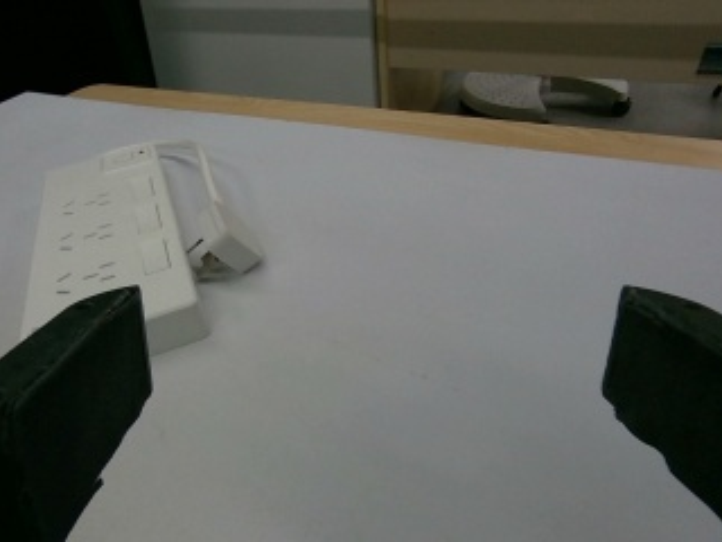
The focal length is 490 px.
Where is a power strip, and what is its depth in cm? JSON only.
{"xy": [107, 247], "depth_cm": 28.6}
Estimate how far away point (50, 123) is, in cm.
53.9
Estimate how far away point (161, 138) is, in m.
0.466
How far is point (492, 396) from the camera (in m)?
0.209
